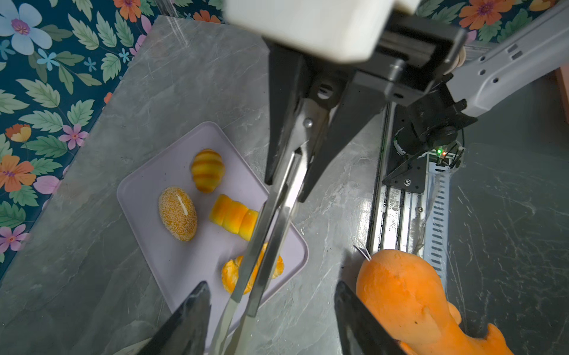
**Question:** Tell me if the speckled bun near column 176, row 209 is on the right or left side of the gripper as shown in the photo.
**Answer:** left

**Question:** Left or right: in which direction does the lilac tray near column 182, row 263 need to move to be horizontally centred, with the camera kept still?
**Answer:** right

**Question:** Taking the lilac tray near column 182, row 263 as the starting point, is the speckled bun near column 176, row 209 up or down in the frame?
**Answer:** up

